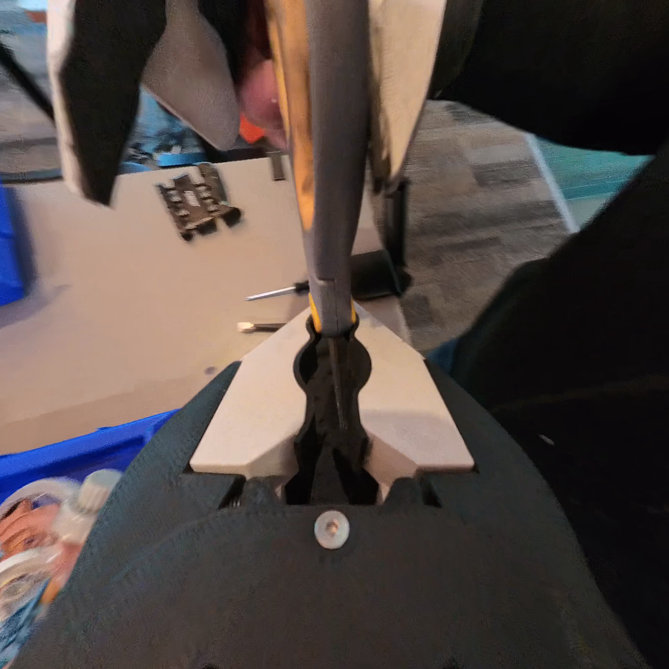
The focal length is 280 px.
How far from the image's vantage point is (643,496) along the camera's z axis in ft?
0.454

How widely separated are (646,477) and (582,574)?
0.481ft

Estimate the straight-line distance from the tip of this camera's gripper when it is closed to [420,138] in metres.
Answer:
2.021

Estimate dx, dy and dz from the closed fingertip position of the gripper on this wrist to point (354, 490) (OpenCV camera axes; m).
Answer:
(0.018, 0.157, 0.104)

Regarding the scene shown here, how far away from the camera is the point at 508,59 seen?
183mm

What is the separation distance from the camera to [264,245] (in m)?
0.344

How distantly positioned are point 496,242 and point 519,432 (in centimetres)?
163.0

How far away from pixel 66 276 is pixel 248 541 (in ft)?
1.325

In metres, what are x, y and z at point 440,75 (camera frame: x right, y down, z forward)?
(0.064, -0.158, 0.171)

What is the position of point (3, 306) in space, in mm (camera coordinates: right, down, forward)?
(-355, -30, 301)

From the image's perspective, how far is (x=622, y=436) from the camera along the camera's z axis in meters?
0.150

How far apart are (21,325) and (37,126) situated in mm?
2084

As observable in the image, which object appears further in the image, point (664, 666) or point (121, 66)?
point (664, 666)

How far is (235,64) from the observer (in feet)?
0.330

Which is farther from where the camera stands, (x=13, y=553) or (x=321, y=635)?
(x=13, y=553)

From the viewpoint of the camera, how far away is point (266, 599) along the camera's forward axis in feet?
0.136

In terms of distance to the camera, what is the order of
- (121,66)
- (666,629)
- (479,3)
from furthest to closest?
(479,3) → (666,629) → (121,66)

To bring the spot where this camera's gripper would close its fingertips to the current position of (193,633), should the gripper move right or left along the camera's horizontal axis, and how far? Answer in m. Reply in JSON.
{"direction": "left", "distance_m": 0.019}

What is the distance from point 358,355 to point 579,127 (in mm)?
265

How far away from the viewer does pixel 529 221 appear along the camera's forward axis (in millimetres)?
1595

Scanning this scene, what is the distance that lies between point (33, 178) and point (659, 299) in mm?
2250

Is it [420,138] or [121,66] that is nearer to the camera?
[121,66]

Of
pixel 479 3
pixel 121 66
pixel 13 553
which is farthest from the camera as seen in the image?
pixel 13 553

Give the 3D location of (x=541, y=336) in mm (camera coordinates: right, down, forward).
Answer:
(155, 1, 209)

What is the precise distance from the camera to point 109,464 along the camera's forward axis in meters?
0.264

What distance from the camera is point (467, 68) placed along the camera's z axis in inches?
7.36

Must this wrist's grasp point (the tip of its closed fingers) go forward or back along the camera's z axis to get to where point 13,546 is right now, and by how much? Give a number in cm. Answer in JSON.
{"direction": "forward", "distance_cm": 4.5}
